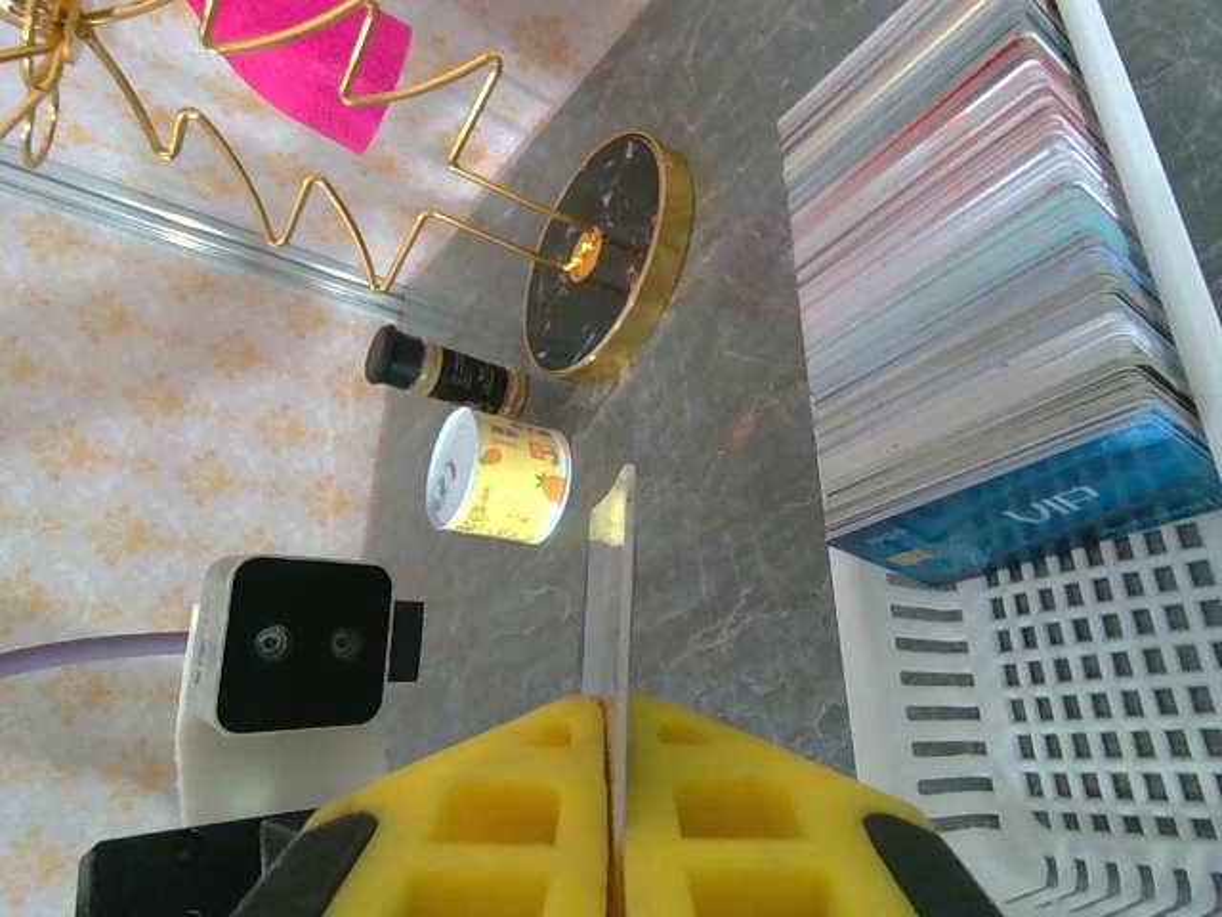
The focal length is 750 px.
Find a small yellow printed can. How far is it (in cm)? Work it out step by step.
Pixel: (499, 472)
Edges: (485, 536), (514, 421)
Span in the image = √((514 − 485)² + (536 − 421)²) = 119 px
Physical span ≈ 7.0 cm
Depth = focal length × physical span ÷ span in the image = 750 × 7.0 ÷ 119 = 44.1 cm
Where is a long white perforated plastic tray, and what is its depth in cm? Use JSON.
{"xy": [1037, 702], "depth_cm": 20.5}
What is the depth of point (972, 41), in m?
0.20
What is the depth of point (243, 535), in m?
0.78
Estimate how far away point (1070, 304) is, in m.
0.17
